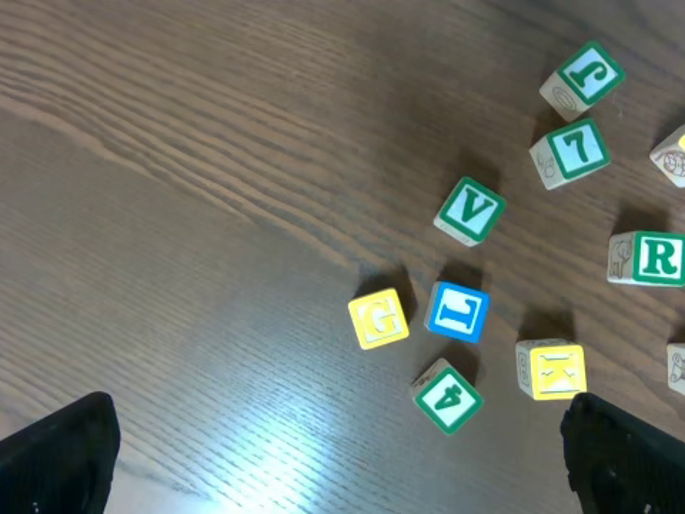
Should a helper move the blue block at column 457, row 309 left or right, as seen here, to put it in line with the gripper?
left
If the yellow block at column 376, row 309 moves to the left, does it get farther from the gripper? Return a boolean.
false
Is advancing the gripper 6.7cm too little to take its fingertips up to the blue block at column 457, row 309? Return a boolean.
true
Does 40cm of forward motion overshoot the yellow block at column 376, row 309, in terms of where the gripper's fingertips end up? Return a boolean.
true
